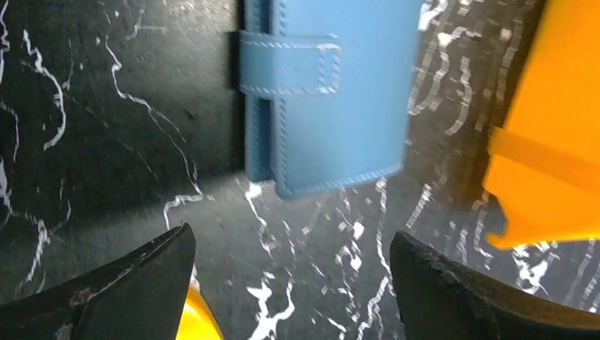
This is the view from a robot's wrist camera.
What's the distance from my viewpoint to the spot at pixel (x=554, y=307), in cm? Around 7.4 cm.
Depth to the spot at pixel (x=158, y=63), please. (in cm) Around 14.8 cm.
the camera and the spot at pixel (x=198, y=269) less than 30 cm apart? Yes.
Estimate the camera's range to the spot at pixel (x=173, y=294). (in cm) Around 12.4 cm.
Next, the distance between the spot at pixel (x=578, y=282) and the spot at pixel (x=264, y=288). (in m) Around 0.294 m.
